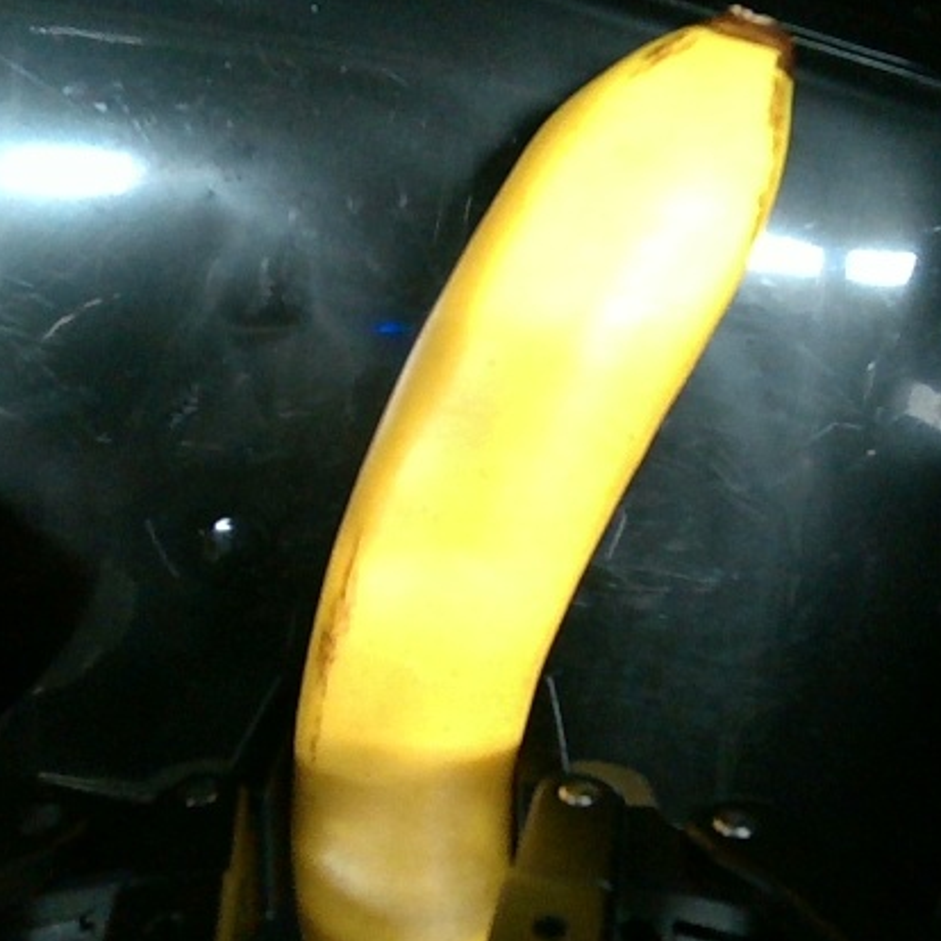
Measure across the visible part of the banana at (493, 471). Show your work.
Physical size ≈ 3.1 cm
Edges: (379, 427), (608, 515)
Size in pixels = √((608 - 379)² + (515 - 427)²) = 245 px
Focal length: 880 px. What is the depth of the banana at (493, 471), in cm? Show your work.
Depth = focal length × physical size / size in pixels = 880 × 3.1 / 245 = 11.1 cm
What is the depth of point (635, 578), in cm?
15.9
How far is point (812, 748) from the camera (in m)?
0.17
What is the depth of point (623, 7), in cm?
14.5
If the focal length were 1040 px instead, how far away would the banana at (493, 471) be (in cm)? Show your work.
Depth = focal length × physical size / size in pixels = 1040 × 3.1 / 245 = 13.2 cm
